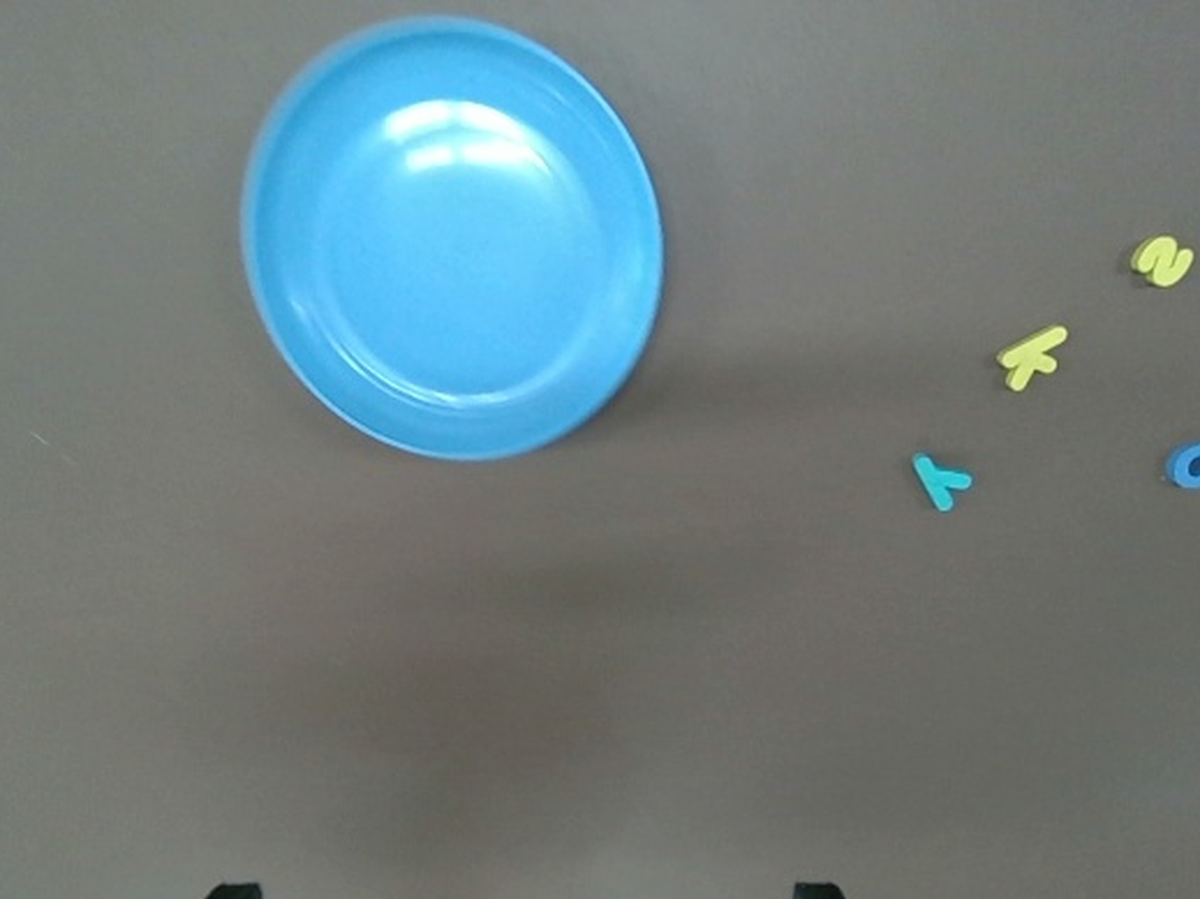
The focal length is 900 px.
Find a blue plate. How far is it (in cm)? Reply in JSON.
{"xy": [454, 229], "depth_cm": 43.3}
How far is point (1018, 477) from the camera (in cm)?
48.1
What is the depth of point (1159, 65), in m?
0.41
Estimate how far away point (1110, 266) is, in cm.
43.9
